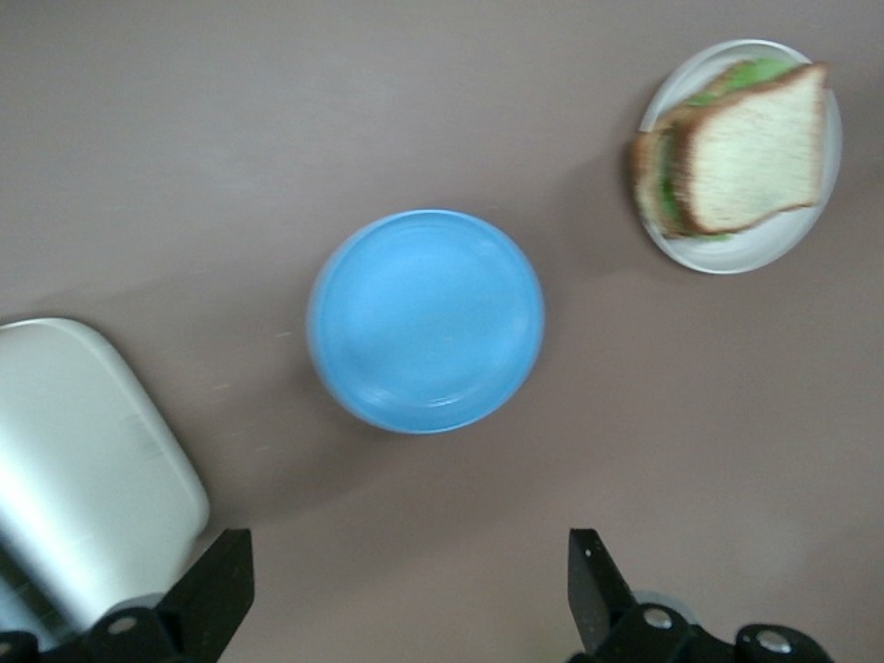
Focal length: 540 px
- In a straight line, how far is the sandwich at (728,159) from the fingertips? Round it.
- Approximately 40 cm.
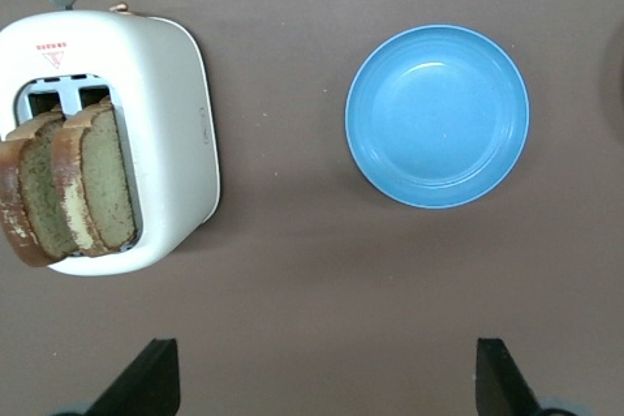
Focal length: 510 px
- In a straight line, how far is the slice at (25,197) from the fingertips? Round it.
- Approximately 29 cm.
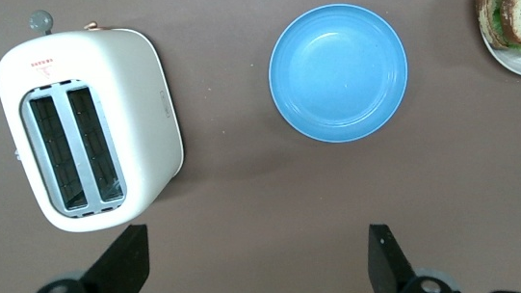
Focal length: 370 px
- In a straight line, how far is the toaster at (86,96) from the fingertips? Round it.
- Approximately 33 cm.
